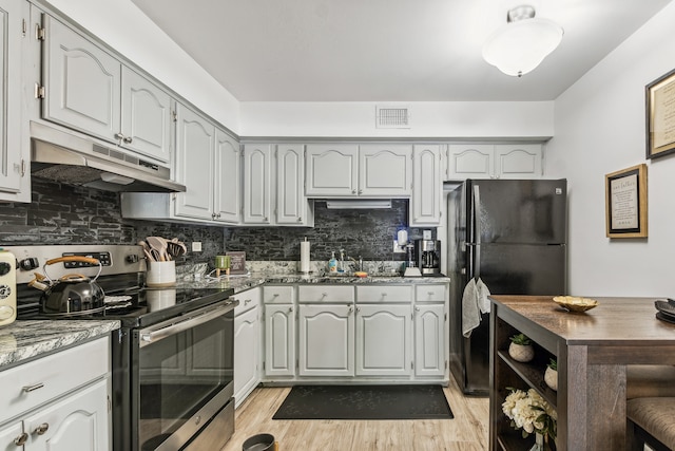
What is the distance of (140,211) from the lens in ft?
7.09

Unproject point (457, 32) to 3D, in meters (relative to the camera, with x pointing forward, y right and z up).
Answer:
(2.06, 0.71, 1.14)

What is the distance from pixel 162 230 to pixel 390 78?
2069mm

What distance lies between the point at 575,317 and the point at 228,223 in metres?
2.54

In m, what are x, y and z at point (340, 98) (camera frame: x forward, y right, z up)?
(3.12, 0.02, 1.14)

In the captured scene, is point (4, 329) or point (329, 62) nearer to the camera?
point (4, 329)

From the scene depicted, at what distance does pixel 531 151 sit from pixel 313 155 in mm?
2018

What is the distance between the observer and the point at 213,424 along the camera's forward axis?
6.56ft

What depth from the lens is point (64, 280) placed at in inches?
57.6

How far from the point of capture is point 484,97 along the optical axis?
3.06 meters

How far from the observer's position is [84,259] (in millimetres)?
1688

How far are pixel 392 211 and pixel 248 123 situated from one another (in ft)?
5.36

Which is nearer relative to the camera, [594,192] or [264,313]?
[594,192]

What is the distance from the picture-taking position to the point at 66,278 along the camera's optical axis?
59.4 inches

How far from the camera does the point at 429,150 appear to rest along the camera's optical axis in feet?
10.6

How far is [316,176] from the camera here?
3.27 meters

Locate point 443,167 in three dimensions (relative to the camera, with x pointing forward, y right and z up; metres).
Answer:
(3.24, 0.98, 0.54)

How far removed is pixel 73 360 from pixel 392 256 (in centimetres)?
276

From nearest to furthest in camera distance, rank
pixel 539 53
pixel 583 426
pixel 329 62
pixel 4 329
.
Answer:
pixel 583 426 < pixel 4 329 < pixel 539 53 < pixel 329 62

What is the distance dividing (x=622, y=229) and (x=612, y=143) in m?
0.59

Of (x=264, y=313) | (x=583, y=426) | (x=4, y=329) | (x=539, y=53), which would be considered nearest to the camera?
(x=583, y=426)

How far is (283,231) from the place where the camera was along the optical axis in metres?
3.57
